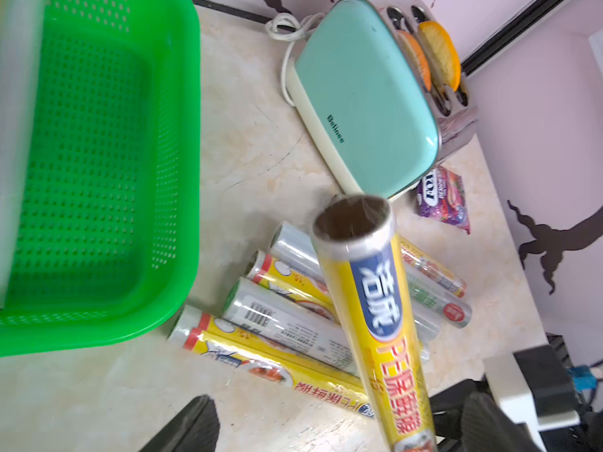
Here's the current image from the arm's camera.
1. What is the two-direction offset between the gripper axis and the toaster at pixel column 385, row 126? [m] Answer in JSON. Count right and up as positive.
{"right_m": 0.066, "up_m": 0.019}
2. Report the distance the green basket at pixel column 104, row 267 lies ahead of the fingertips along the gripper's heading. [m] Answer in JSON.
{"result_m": 0.210}
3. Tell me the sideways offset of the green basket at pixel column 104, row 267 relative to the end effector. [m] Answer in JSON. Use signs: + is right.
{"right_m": -0.235}
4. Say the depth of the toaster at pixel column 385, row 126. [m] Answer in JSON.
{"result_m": 0.429}
